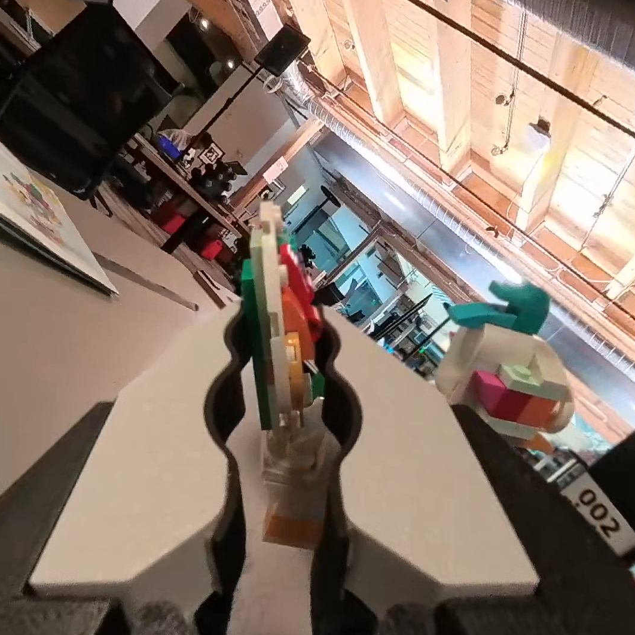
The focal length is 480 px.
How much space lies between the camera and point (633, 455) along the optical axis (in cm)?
24.0

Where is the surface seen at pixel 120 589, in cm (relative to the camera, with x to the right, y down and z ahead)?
(-2.6, 3.6, 5.8)

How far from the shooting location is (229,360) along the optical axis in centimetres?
10.5

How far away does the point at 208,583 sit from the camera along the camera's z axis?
6.6 centimetres

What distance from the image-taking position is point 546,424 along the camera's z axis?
0.494 feet

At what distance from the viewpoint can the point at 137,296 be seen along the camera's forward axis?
48.1 centimetres

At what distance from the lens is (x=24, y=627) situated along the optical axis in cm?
5.3

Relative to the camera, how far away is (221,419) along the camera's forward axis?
0.307ft

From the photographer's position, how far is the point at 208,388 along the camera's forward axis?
0.096 meters

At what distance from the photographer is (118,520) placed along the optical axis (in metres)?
0.068
